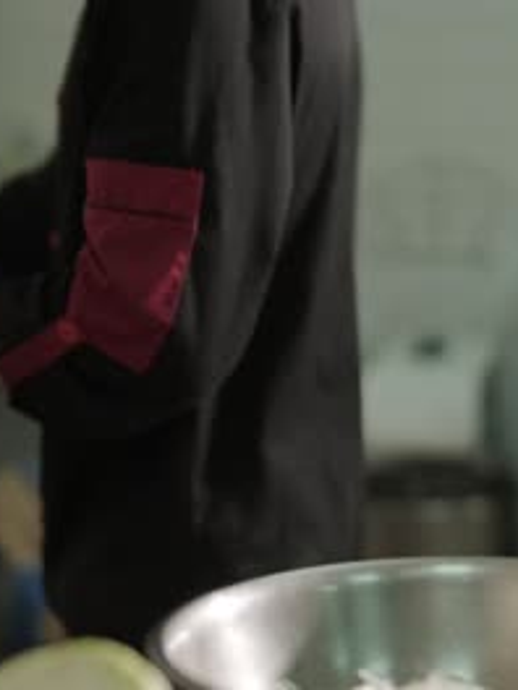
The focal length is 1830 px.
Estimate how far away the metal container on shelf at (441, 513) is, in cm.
256.9
